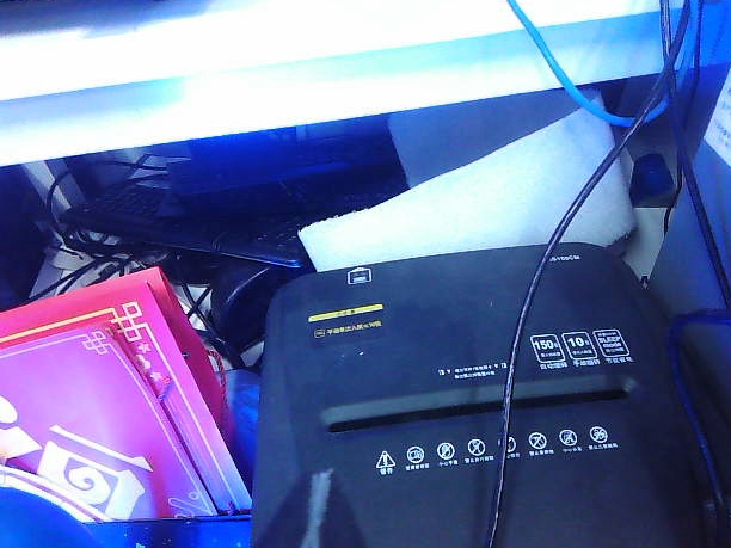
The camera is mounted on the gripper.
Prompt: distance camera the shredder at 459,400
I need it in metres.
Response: The camera is 0.405 m from the shredder at 459,400.

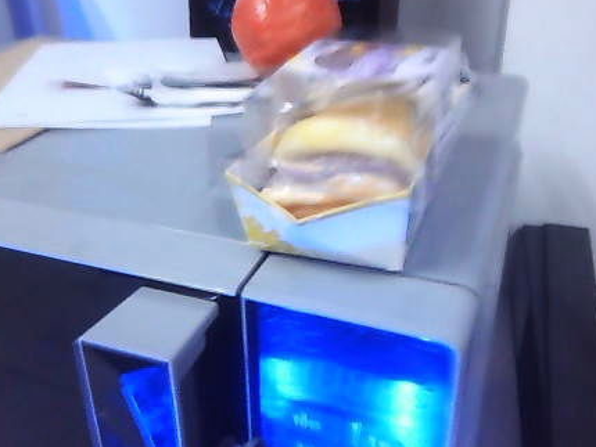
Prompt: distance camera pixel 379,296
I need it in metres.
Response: The camera is 0.216 m from pixel 379,296.

